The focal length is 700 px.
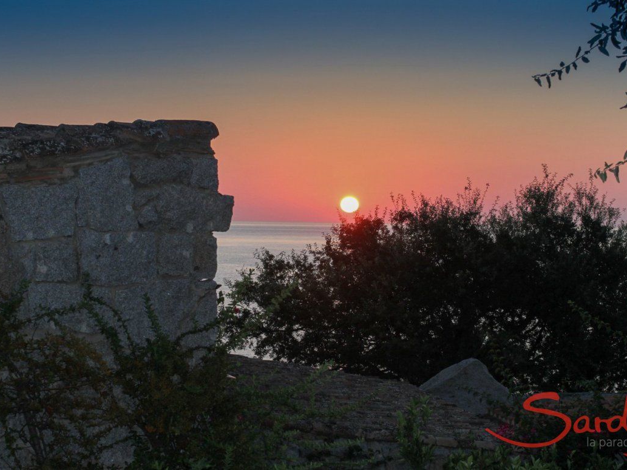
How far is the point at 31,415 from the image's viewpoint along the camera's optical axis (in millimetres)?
3770

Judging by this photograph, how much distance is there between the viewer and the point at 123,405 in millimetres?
4238

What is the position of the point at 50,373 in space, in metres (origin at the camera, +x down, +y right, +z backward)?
(0.70, -1.34, -3.60)

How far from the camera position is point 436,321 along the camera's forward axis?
1248cm

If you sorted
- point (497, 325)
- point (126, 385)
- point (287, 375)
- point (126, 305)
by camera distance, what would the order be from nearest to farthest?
1. point (126, 385)
2. point (126, 305)
3. point (287, 375)
4. point (497, 325)

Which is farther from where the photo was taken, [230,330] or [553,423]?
[230,330]

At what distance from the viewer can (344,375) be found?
26.3ft

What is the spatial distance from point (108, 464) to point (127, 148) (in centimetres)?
192

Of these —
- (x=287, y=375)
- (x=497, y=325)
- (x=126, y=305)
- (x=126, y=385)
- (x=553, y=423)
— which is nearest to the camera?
(x=126, y=385)

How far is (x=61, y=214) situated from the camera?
425 cm

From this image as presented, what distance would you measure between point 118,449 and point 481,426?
293cm

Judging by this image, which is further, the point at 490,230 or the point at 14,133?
the point at 490,230

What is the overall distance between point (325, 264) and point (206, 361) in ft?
32.5

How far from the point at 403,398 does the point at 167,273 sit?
316cm

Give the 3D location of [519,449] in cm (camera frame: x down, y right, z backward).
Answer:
(148, 143, -484)

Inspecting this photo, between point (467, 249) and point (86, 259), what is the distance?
887 centimetres

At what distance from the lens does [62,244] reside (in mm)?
4245

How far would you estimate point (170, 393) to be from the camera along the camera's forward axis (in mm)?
3367

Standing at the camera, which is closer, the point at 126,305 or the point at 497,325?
the point at 126,305

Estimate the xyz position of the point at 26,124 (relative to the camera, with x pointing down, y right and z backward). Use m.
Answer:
(-0.68, -1.77, -4.39)

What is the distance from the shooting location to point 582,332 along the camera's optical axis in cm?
1193

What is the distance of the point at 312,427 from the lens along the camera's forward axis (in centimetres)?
477

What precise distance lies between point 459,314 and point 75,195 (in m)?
9.40
